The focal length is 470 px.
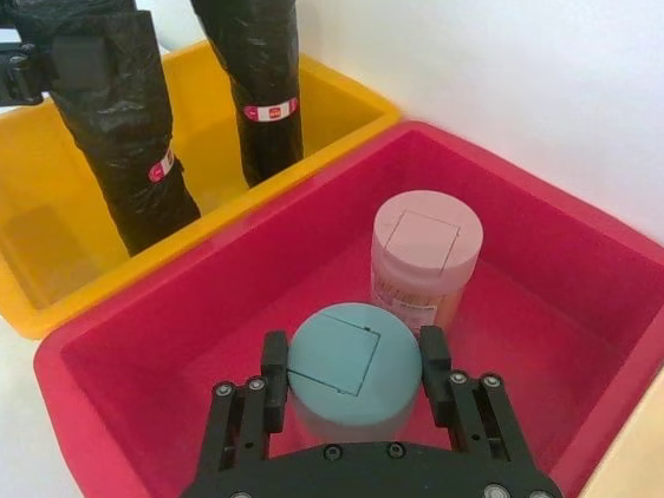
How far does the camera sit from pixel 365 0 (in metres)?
0.281

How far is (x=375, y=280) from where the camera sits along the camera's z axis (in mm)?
223

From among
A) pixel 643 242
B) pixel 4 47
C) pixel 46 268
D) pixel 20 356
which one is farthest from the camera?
pixel 46 268

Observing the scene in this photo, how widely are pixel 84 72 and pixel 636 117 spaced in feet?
0.792

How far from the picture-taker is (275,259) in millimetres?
256

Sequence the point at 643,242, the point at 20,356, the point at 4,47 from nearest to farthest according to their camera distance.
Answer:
the point at 4,47 < the point at 643,242 < the point at 20,356

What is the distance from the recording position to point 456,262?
0.197 meters

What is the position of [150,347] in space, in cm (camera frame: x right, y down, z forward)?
(-8.6, 4.7, 22.1)

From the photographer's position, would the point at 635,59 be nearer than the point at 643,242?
Yes

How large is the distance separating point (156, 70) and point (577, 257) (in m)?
0.230

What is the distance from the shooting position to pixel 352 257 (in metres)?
0.299

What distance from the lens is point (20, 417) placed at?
0.786ft

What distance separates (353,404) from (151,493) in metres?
0.073

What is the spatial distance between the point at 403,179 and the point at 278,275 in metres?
0.106

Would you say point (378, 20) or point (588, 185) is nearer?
point (588, 185)

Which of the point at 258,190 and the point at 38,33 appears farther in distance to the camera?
the point at 258,190

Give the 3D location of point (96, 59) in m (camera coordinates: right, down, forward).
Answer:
(-0.097, -0.078, 0.189)

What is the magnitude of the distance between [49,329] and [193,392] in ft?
0.260

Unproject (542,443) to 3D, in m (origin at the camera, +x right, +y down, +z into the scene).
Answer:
(0.100, 0.092, 0.219)

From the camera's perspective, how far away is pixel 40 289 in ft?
0.937

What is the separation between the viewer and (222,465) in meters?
0.114

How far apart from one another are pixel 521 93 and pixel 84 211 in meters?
0.294

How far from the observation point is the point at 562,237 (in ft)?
0.802
